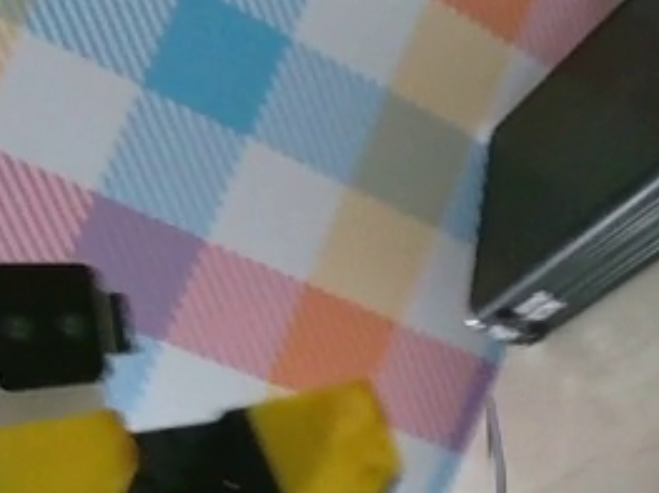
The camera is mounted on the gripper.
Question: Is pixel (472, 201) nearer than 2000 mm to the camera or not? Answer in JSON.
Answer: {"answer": true}

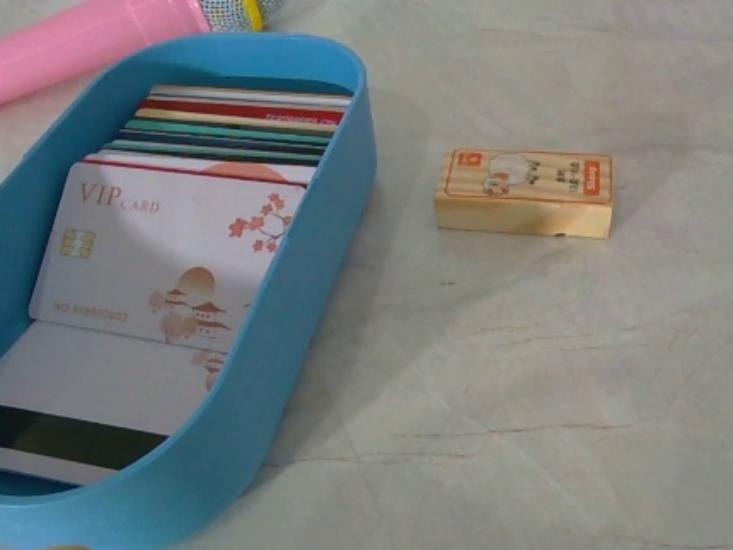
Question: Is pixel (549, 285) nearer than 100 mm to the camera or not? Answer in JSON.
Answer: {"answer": false}

